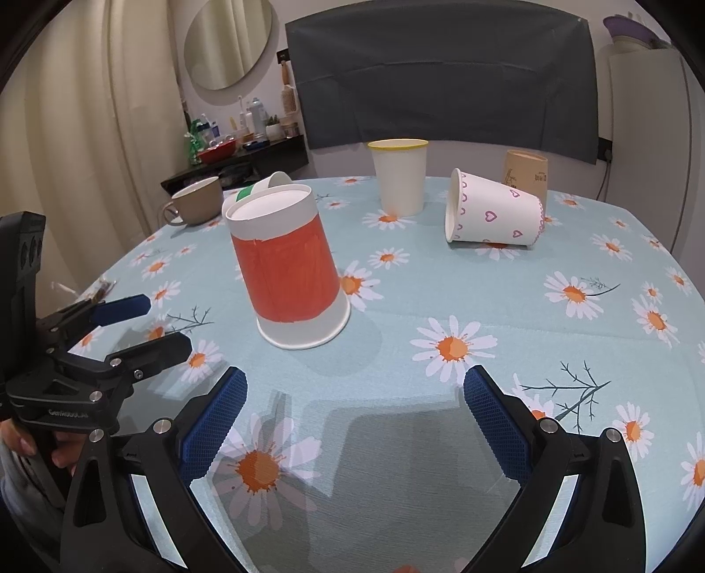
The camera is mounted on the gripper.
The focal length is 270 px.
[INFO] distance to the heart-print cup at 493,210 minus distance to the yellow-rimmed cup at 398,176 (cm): -7.9
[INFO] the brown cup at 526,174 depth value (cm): 22.5
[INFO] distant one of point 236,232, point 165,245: point 165,245
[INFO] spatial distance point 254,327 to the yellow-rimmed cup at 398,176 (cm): 22.1
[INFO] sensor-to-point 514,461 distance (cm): 6.0
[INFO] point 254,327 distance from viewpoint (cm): 19.8
